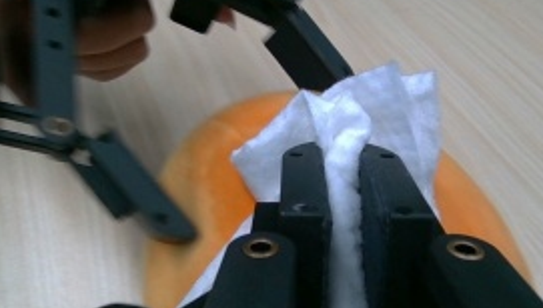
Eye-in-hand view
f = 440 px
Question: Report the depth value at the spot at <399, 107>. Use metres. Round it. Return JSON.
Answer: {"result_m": 0.12}

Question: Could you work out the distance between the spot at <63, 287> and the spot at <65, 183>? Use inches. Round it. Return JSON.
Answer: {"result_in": 2}

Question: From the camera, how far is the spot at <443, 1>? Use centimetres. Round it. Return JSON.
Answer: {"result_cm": 38}

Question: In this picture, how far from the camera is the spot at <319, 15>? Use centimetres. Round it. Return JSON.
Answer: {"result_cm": 35}

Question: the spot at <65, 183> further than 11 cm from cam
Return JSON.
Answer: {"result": true}

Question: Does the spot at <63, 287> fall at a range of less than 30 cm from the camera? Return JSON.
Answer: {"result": true}

